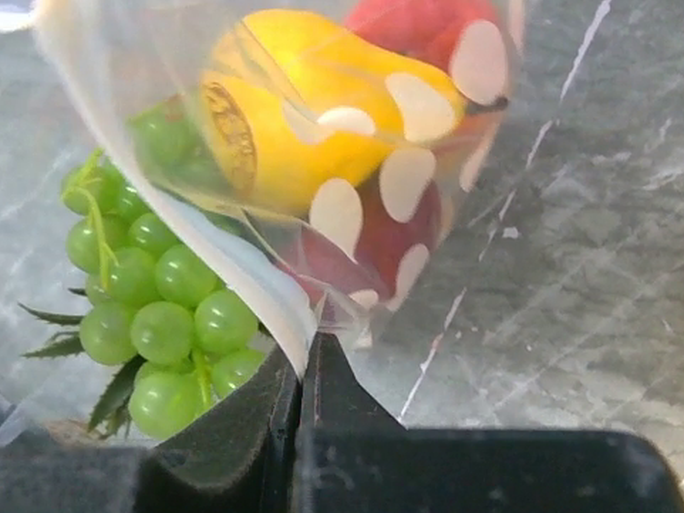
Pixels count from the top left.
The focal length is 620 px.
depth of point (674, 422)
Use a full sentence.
The depth of point (674, 422) is 28.3 centimetres.
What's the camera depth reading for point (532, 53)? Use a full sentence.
Measured from the camera, point (532, 53) is 33.8 centimetres away.
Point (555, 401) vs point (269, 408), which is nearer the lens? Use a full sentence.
Looking at point (555, 401) and point (269, 408), the camera sits closer to point (269, 408).
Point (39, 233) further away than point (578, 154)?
Yes.
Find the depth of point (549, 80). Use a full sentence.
The estimated depth of point (549, 80) from the camera is 33.2 centimetres.
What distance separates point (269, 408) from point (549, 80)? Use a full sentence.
The distance separating point (269, 408) and point (549, 80) is roughly 29.3 centimetres.
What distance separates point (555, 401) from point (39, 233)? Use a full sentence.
The vector from point (555, 401) to point (39, 233) has a length of 37.9 centimetres.
